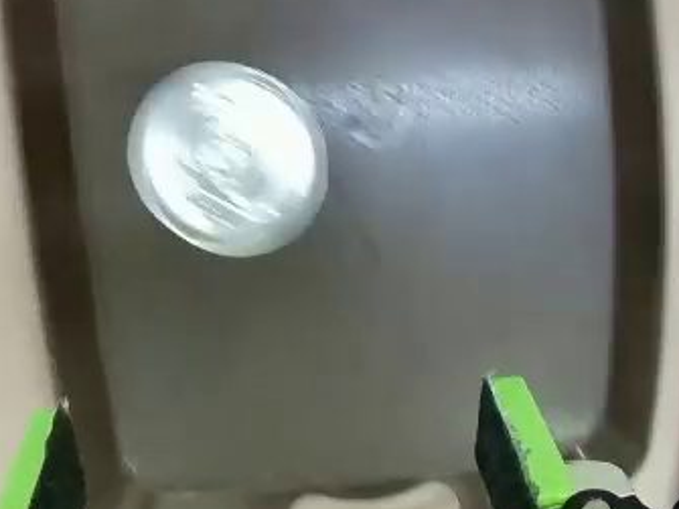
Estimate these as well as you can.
In the real scene, the point at x=659, y=108 and the brown tray near x=76, y=364 are separated by 29.1 centimetres, point to point.
The point at x=118, y=57 is at a depth of 30.0 centimetres.
The camera sees the brown tray near x=76, y=364 at a depth of 31.8 centimetres.
In the real scene, the point at x=86, y=140 and the point at x=169, y=341 are separated by 10.1 centimetres, point to point.
Of the point at x=21, y=163 and the point at x=296, y=157, the camera is farther from the point at x=21, y=163.
